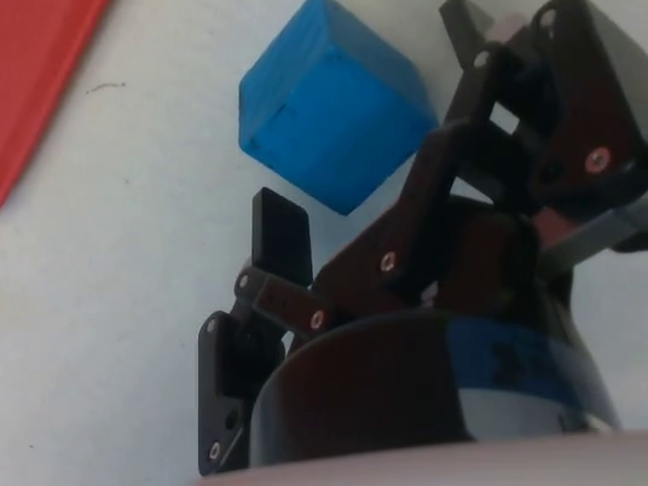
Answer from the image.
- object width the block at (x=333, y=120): 6.6 cm
